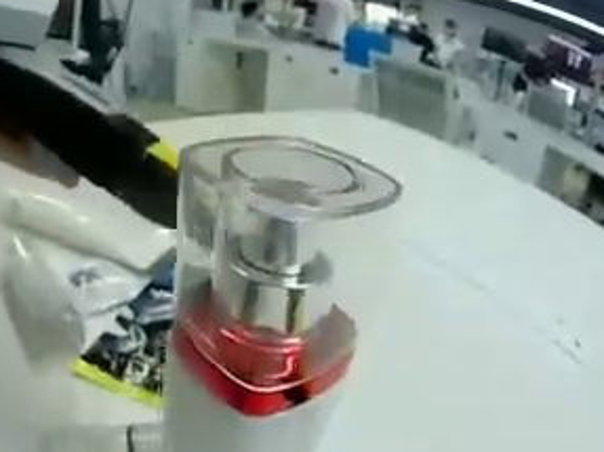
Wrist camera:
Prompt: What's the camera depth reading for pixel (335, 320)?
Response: 9.8 cm.

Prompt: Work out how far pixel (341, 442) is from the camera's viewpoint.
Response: 22.8 cm.

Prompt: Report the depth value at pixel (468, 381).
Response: 29.9 cm.

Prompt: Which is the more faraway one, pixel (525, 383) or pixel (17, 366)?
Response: Pixel (525, 383).

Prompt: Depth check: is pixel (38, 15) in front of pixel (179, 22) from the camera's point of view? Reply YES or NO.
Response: YES.

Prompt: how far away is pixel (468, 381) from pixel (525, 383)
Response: 6.1 cm.

